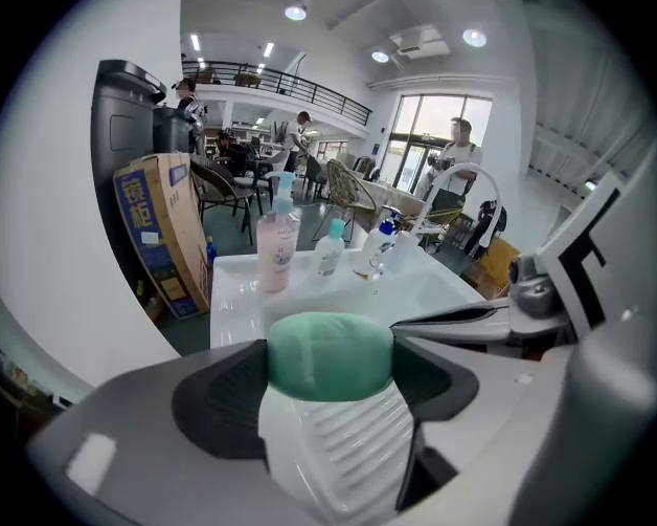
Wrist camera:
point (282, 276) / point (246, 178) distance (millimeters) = 1555
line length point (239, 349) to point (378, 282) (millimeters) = 373
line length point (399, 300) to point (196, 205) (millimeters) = 1251
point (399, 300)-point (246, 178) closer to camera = point (399, 300)
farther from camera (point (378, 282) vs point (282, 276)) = point (378, 282)
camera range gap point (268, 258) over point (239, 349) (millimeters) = 161
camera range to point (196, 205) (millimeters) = 819
